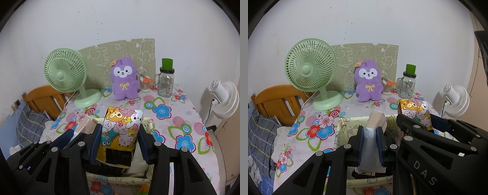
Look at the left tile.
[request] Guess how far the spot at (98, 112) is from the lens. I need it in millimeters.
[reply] 418 mm
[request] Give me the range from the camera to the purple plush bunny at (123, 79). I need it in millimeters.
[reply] 424 mm
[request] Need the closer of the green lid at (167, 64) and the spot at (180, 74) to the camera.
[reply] the green lid at (167, 64)
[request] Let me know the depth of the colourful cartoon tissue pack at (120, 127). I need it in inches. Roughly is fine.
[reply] 4 in
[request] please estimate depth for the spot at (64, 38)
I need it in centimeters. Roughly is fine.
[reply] 40 cm
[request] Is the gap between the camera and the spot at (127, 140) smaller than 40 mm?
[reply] nope
